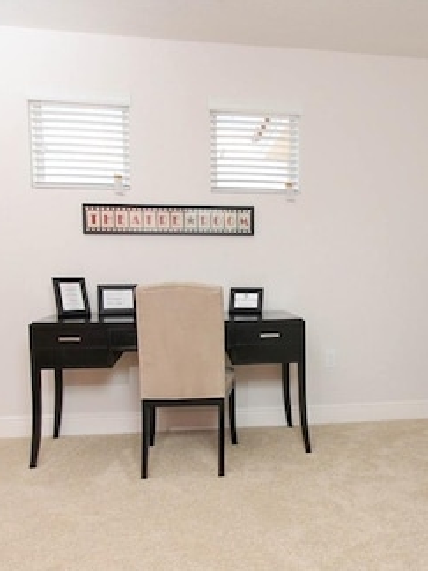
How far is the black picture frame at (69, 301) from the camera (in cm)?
276.8
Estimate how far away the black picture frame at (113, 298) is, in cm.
285.0
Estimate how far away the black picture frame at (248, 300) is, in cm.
295.5
